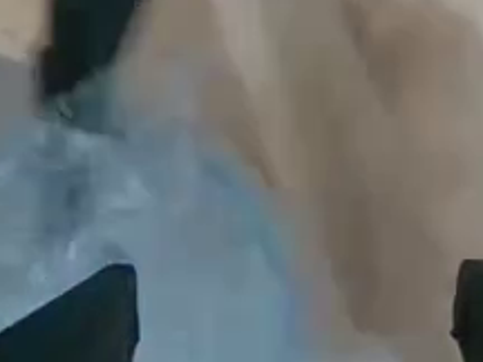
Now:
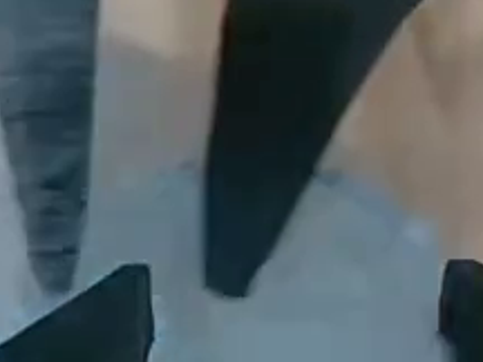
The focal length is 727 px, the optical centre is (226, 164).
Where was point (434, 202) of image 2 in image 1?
[395, 191]
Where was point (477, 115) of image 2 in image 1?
[424, 94]
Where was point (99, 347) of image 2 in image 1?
on the gripper
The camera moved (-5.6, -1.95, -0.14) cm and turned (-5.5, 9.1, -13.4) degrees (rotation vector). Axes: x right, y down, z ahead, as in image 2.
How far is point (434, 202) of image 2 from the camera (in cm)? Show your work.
Match in image 1: (395, 191)
Lens distortion: small
With the camera's turn undone = (395, 191) rotated by (5.5, -9.1, 13.4) degrees = (275, 146)
Parallax in x = 275 − 434 = -159 px
Pixels from centre = 275 − 226 = 49 px
Depth = (focal length × move right − pixels from centre × move ahead) / parallax = (727 × (-5.6) − 49 × (-0.14)) / (-159) = (-4071.2 − (-6.86)) / (-159) = -4064.34 / (-159) = 25.6 cm
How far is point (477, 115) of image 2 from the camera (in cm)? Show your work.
Match in image 1: (424, 94)
Lens distortion: small
With the camera's turn undone = (424, 94) rotated by (5.5, -9.1, 13.4) degrees = (325, 60)
Parallax in x = 325 − 477 = -152 px
Pixels from centre = 325 − 226 = 99 px
Depth = (focal length × move right − pixels from centre × move ahead) / parallax = (727 × (-5.6) − 99 × (-0.14)) / (-152) = (-4071.2 − (-13.86)) / (-152) = -4057.34 / (-152) = 26.7 cm
